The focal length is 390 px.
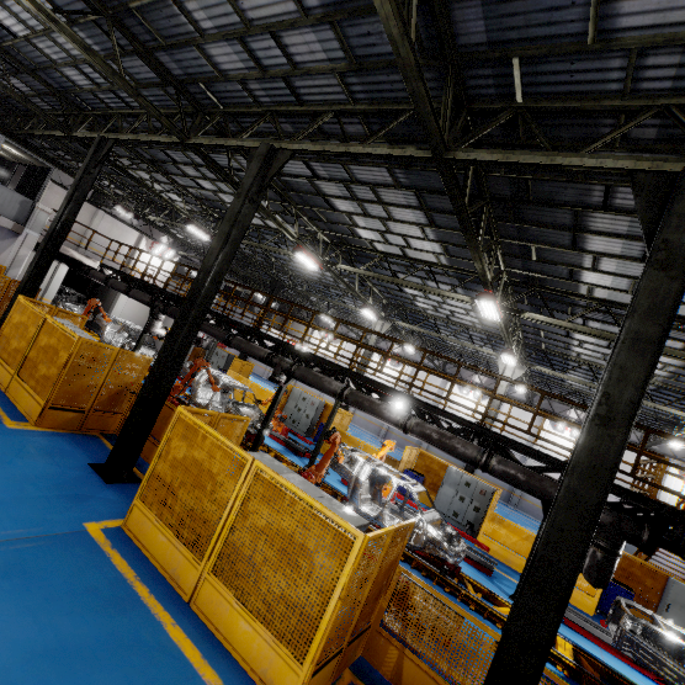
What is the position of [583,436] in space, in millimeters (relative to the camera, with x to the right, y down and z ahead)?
(2790, 1089, 4695)

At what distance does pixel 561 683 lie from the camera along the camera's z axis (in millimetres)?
5223

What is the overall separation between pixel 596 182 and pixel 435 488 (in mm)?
15090

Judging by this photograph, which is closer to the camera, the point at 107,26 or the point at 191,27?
the point at 191,27

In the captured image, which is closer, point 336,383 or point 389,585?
point 389,585

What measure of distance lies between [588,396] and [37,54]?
31.0 m

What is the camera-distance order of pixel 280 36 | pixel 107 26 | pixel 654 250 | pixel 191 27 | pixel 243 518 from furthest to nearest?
pixel 107 26
pixel 191 27
pixel 280 36
pixel 243 518
pixel 654 250

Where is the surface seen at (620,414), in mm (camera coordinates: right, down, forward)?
(3140, 811, 4589)

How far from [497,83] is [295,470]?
12606mm

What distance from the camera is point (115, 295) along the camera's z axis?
25.5m

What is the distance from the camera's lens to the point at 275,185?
45.2 feet

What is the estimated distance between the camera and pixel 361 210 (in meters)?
12.9

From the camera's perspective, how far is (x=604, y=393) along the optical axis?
4711 millimetres

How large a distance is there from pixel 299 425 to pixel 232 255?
49.1 ft

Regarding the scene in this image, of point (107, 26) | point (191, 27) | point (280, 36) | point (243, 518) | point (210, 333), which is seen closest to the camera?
point (243, 518)

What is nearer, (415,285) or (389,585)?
(389,585)

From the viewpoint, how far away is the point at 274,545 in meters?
5.48

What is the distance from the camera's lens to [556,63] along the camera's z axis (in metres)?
5.64

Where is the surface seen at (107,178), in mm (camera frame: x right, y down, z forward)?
(-13980, -9800, 22829)

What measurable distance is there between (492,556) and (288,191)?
1560 centimetres

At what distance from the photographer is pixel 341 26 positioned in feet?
21.2

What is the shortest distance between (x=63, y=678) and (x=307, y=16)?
373 inches

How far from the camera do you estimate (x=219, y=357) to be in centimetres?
2642
